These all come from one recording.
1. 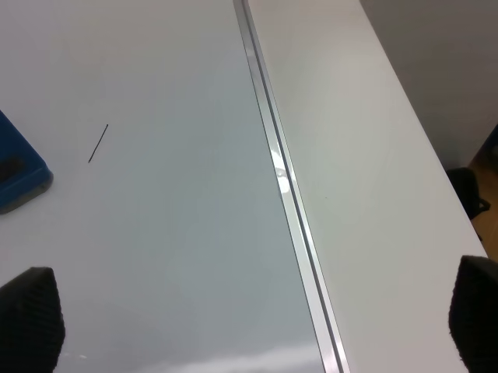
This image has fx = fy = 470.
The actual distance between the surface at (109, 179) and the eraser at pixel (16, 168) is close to 3.0 inches.
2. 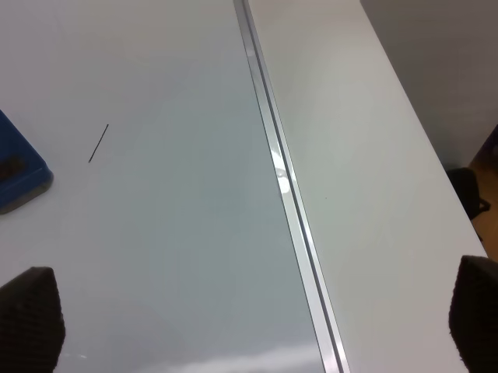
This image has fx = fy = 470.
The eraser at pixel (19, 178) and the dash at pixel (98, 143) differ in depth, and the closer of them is the eraser.
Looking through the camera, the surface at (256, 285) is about 14.5 inches away.
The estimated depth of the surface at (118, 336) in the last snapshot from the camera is 13.5 inches.
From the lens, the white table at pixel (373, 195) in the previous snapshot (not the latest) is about 16.8 inches away.
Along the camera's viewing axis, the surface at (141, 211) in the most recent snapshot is 16.2 inches out.
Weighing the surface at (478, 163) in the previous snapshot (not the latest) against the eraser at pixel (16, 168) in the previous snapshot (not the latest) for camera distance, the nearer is the eraser at pixel (16, 168) in the previous snapshot (not the latest).
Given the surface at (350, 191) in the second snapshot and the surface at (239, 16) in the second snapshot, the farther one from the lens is the surface at (239, 16) in the second snapshot.
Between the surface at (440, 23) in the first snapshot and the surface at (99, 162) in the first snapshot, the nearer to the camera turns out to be the surface at (99, 162) in the first snapshot.
